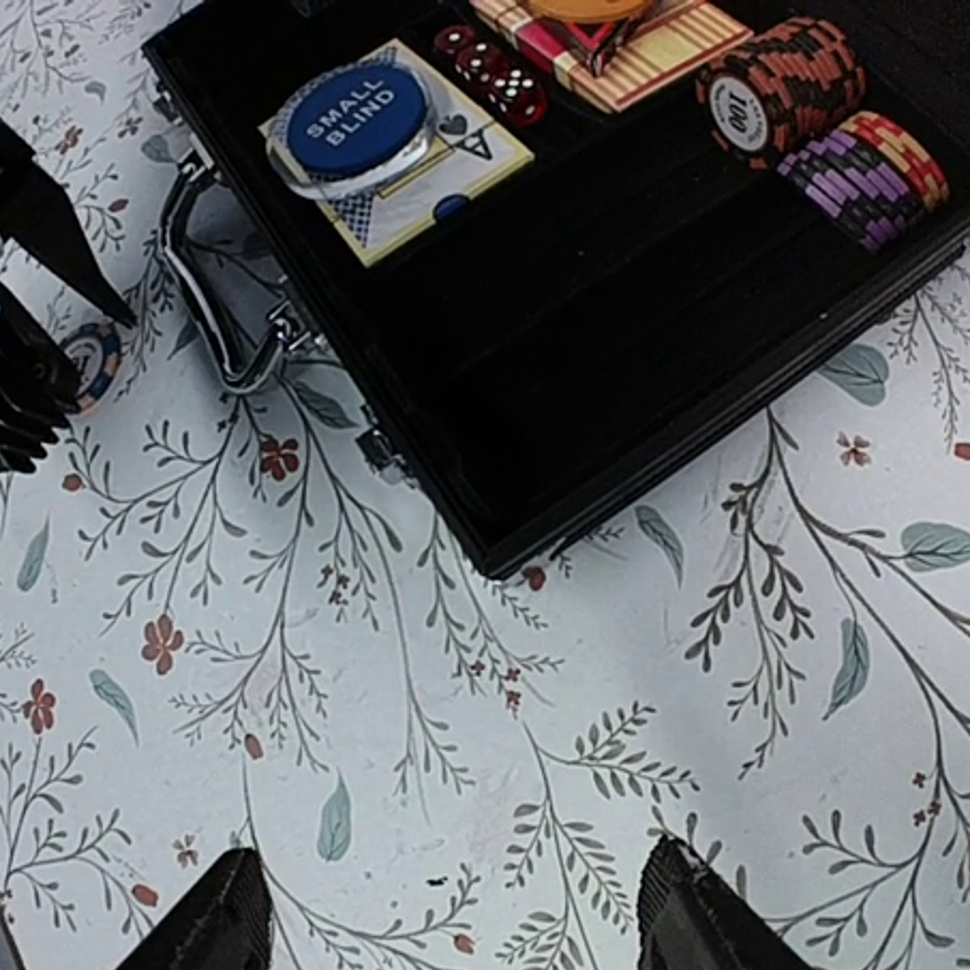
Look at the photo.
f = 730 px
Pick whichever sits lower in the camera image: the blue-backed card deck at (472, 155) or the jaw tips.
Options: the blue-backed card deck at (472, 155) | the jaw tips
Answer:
the jaw tips
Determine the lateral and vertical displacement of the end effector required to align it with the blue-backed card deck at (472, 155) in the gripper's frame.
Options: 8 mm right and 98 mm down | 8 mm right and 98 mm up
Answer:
8 mm right and 98 mm up
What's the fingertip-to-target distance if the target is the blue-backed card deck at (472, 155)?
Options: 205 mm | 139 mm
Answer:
205 mm
